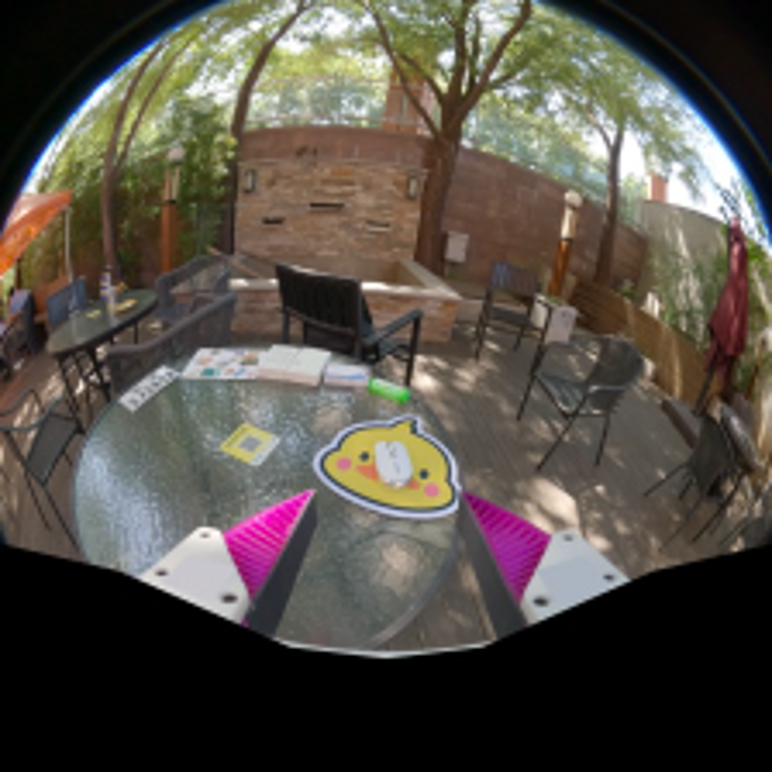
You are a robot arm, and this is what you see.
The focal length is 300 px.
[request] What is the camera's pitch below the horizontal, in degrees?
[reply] 34°
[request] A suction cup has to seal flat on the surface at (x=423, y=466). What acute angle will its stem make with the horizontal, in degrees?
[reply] 88°
